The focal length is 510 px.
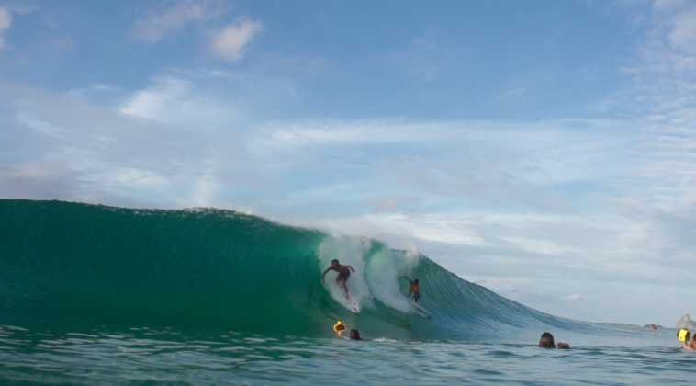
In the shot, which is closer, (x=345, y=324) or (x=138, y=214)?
(x=345, y=324)

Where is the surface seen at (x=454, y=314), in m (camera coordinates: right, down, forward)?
(3.07, 3.50, 14.77)

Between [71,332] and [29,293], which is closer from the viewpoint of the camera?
[71,332]

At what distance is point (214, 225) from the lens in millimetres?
14539

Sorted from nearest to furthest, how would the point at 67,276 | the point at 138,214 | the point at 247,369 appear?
the point at 247,369
the point at 67,276
the point at 138,214

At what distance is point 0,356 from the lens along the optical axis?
4.71 metres

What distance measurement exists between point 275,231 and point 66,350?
10.0 meters

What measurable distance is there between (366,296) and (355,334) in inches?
156

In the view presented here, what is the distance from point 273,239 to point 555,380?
33.7 ft

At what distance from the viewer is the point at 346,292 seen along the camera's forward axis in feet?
40.1

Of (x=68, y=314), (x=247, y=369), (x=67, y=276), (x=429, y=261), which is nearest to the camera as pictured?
(x=247, y=369)

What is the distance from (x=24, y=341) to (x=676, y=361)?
9018 millimetres

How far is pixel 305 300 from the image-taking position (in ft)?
38.5

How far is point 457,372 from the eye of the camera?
5.63 metres

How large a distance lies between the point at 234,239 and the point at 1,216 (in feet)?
17.9

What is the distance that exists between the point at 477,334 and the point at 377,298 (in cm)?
258

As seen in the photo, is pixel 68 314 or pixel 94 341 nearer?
pixel 94 341

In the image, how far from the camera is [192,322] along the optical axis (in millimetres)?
8945

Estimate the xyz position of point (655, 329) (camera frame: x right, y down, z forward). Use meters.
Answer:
(17.14, 7.61, 28.69)

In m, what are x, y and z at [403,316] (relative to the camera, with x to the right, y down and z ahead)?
(1.37, 3.06, 12.72)

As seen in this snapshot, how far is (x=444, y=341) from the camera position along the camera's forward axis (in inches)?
399

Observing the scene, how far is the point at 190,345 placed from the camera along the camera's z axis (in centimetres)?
646

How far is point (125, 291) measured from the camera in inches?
398
